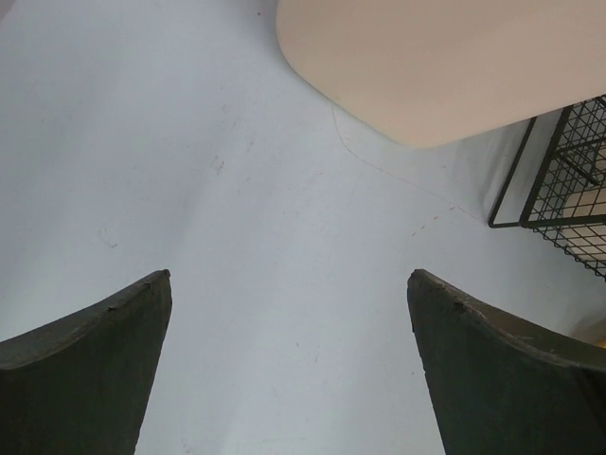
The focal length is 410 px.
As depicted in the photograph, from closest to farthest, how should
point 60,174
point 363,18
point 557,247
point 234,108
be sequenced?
1. point 363,18
2. point 60,174
3. point 234,108
4. point 557,247

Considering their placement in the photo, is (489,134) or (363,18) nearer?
(363,18)

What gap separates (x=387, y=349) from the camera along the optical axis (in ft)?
1.105

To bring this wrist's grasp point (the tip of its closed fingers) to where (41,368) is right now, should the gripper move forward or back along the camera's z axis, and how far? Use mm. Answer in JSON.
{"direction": "back", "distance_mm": 78}

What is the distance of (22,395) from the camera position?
6.6 cm

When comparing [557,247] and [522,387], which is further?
[557,247]

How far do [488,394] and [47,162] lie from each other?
0.950ft

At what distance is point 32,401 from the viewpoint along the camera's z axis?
2.73 inches

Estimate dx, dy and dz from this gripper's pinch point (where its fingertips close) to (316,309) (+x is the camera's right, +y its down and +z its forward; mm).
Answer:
(16, 45, 171)

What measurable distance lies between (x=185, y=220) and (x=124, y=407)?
0.649 ft

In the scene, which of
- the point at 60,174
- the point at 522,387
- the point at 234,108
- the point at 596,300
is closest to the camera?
the point at 522,387

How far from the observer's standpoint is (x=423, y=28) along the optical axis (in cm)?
20.9

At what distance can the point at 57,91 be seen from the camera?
273 millimetres

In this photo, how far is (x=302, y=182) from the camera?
0.323 meters

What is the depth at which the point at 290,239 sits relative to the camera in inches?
12.49

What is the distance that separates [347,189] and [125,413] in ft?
0.841

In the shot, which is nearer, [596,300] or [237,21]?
[237,21]

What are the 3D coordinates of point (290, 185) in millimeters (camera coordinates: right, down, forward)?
(-10, -33, 320)

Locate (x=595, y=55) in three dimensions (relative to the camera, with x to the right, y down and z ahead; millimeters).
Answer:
(126, -74, 177)

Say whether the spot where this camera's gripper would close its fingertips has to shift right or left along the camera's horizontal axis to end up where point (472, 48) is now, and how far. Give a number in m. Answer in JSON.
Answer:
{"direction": "right", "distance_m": 0.089}

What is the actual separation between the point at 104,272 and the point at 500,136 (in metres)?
0.361

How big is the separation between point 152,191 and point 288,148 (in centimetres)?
10.8

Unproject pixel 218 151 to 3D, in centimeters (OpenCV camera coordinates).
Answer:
(-6.4, -5.7, 30.4)

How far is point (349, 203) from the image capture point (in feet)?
1.099

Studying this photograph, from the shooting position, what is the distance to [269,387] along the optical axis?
30.5 cm

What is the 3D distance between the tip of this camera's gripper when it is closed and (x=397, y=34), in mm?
156

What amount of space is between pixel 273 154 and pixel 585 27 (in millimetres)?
206
